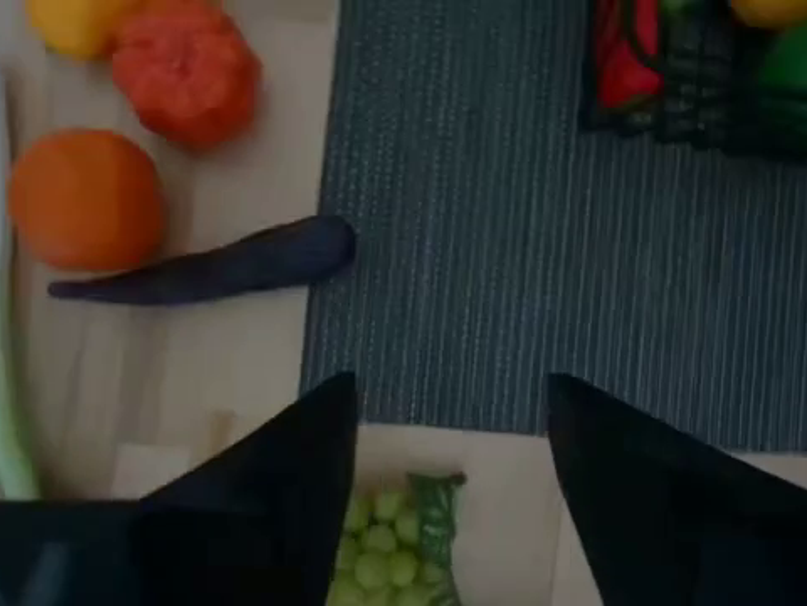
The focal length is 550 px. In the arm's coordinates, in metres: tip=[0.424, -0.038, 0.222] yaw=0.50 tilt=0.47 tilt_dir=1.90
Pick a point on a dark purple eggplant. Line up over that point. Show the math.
Dark purple eggplant: at (291, 255)
Spot straight below the gripper: (399, 380)
Gap right in the image ≈ -0.061 m
Gap up in the image ≈ 0.068 m
Image right, in the arm's axes = (cos(yaw), sin(yaw)) = (cos(0.50), sin(0.50)) = (0.878, 0.479)
Image up, in the arm's axes = (-sin(yaw), cos(yaw)) = (-0.479, 0.878)
Move = gap right * image right + gap up * image up = -0.061 * (0.878, 0.479) + 0.068 * (-0.479, 0.878) = (-0.086, 0.030) m
Target = tip + move = (0.424, -0.038) + (-0.086, 0.030) = (0.338, -0.008) m
Distance to move = sqrt((-0.086)^2 + 0.030^2) = 0.091 m
Already lined up (within 0.02 m)? 0.091 >= 0.02, so no
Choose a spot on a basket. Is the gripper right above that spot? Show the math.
Basket: at (708, 110)
Spot straight below the gripper: (399, 380)
Gap right in the image ≈ 0.205 m
Gap up in the image ≈ 0.174 m
Image right, in the arm's axes = (cos(yaw), sin(yaw)) = (cos(0.50), sin(0.50)) = (0.878, 0.479)
Image up, in the arm's axes = (-sin(yaw), cos(yaw)) = (-0.479, 0.878)
Move = gap right * image right + gap up * image up = 0.205 * (0.878, 0.479) + 0.174 * (-0.479, 0.878) = (0.097, 0.251) m
Target = tip + move = (0.424, -0.038) + (0.097, 0.251) = (0.521, 0.213) m
Distance to move = sqrt(0.097^2 + 0.251^2) = 0.269 m
Lined up (within 0.02 m)? 0.269 >= 0.02, so no
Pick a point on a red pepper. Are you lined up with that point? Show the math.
Red pepper: at (631, 83)
Spot straight below the gripper: (399, 380)
Gap right in the image ≈ 0.136 m
Gap up in the image ≈ 0.174 m
Image right, in the arm's axes = (cos(yaw), sin(yaw)) = (cos(0.50), sin(0.50)) = (0.878, 0.479)
Image up, in the arm's axes = (-sin(yaw), cos(yaw)) = (-0.479, 0.878)
Move = gap right * image right + gap up * image up = 0.136 * (0.878, 0.479) + 0.174 * (-0.479, 0.878) = (0.036, 0.218) m
Target = tip + move = (0.424, -0.038) + (0.036, 0.218) = (0.460, 0.180) m
Distance to move = sqrt(0.036^2 + 0.218^2) = 0.221 m
Lined up (within 0.02 m)? 0.221 >= 0.02, so no
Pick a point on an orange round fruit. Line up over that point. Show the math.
Orange round fruit: at (84, 191)
Spot straight below the gripper: (399, 380)
Gap right in the image ≈ -0.155 m
Gap up in the image ≈ 0.092 m
Image right, in the arm's axes = (cos(yaw), sin(yaw)) = (cos(0.50), sin(0.50)) = (0.878, 0.479)
Image up, in the arm's axes = (-sin(yaw), cos(yaw)) = (-0.479, 0.878)
Move = gap right * image right + gap up * image up = -0.155 * (0.878, 0.479) + 0.092 * (-0.479, 0.878) = (-0.180, 0.007) m
Target = tip + move = (0.424, -0.038) + (-0.180, 0.007) = (0.244, -0.031) m
Distance to move = sqrt((-0.180)^2 + 0.007^2) = 0.180 m
Already lined up (within 0.02 m)? 0.180 >= 0.02, so no
